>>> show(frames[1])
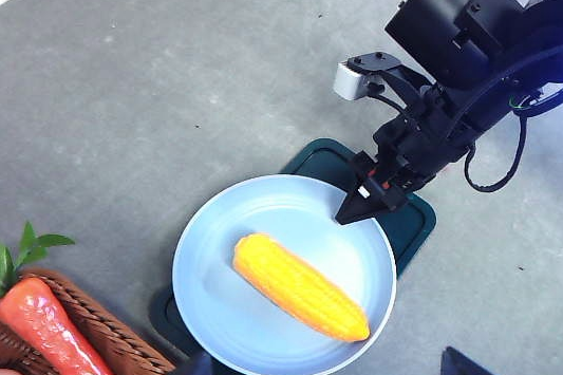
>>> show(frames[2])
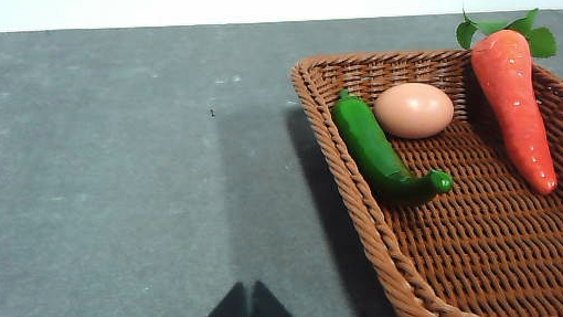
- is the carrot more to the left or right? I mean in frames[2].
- right
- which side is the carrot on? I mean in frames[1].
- left
